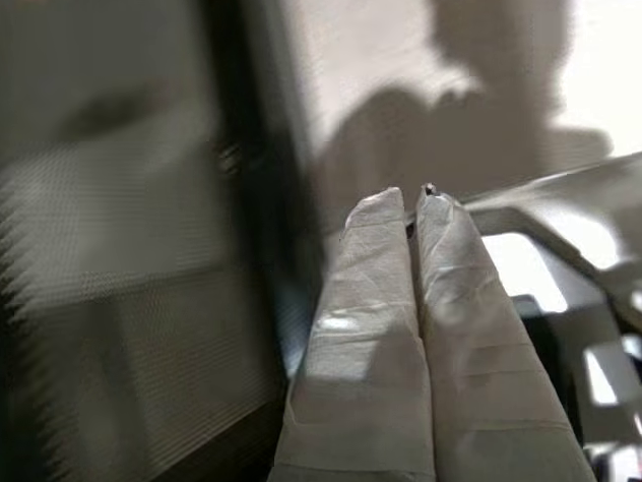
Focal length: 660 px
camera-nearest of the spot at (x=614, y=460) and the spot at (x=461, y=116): The spot at (x=461, y=116).
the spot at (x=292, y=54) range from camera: 15 in.
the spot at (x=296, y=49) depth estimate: 15 in.
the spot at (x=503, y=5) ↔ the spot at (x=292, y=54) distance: 5 in.
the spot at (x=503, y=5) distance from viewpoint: 13 in.
